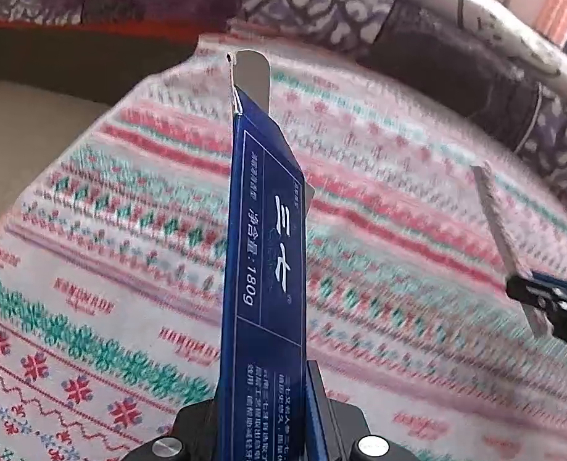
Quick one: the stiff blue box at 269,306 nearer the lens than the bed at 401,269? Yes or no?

yes

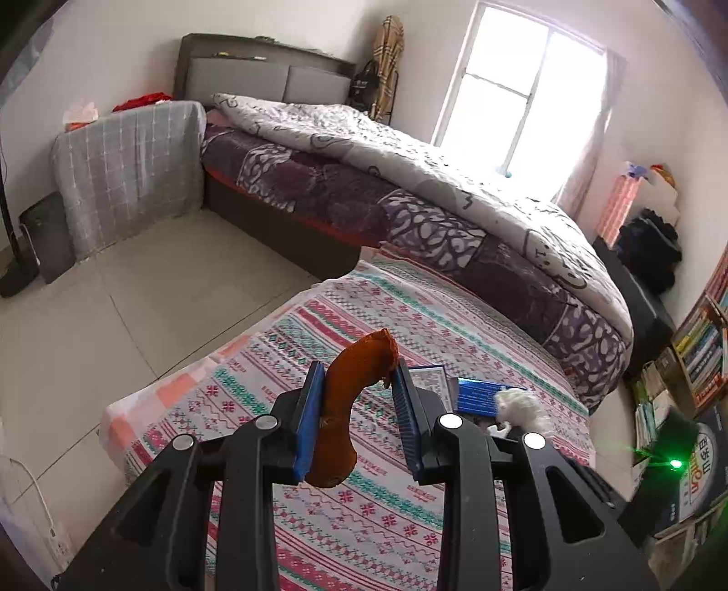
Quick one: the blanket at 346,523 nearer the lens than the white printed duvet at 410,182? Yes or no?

yes

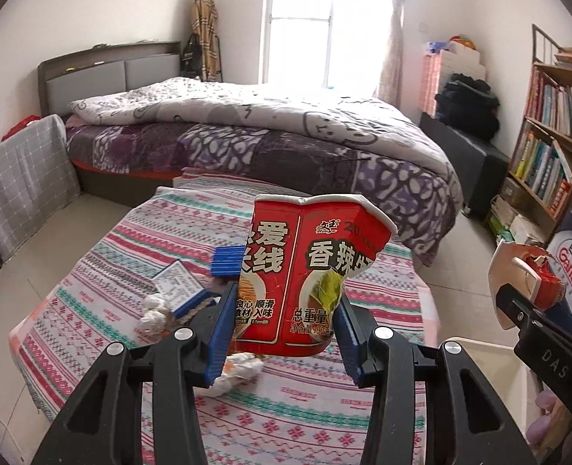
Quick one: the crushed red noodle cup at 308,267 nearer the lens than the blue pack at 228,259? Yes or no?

yes

